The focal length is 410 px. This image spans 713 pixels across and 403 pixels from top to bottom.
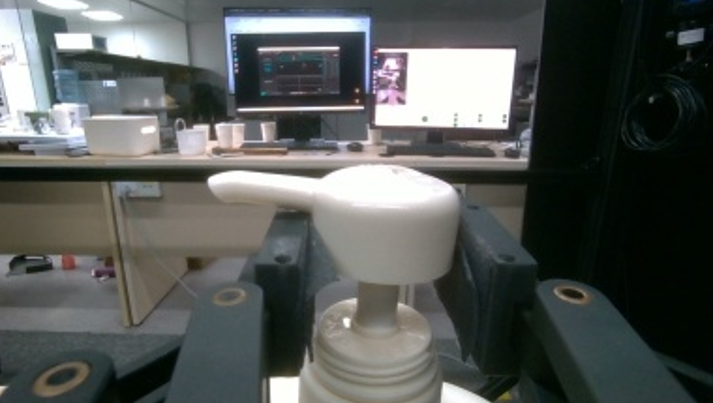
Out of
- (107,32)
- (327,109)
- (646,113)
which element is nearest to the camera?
(646,113)

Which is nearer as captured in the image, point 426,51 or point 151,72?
point 426,51

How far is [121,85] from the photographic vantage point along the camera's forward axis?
14.037 ft

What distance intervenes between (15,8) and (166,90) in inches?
64.85

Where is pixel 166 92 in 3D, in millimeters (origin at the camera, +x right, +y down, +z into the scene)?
(-2050, -1172, 4293)

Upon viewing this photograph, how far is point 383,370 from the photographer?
0.292 ft

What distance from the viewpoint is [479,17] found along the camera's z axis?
140.09 inches

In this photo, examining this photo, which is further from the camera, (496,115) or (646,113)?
(496,115)

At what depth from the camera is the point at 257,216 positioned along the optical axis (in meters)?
1.618

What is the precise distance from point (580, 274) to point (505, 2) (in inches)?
120.09

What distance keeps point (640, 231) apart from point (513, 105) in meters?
0.831

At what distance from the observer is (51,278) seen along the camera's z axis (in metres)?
2.126

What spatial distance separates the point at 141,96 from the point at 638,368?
5016 millimetres

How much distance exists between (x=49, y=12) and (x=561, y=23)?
16.440 feet

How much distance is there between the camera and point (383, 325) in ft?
0.309

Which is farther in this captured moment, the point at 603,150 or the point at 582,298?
the point at 603,150

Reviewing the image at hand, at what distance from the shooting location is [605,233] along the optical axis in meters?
1.123

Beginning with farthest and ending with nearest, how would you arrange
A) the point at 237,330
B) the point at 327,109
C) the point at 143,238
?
the point at 327,109, the point at 143,238, the point at 237,330

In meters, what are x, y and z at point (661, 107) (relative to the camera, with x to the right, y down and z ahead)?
(0.690, -0.213, 0.943)

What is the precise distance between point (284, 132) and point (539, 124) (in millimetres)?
1258

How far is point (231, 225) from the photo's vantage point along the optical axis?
1625 mm

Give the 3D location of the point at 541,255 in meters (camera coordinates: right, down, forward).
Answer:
(0.566, 0.167, 1.272)

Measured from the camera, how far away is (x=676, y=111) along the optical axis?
91.4 cm
